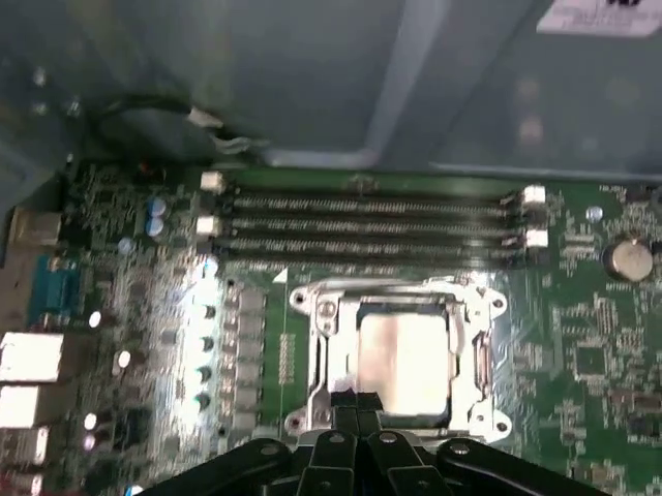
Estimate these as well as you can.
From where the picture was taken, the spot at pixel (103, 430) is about 17 centimeters away.
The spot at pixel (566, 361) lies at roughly 20 centimeters from the camera.
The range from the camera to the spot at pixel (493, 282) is 20 centimeters.
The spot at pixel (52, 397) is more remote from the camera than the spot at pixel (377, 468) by 7 centimeters.
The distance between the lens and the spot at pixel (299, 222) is 20 centimeters.
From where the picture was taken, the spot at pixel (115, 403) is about 18 centimeters away.
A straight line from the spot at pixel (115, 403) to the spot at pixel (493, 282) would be 19 centimeters long.
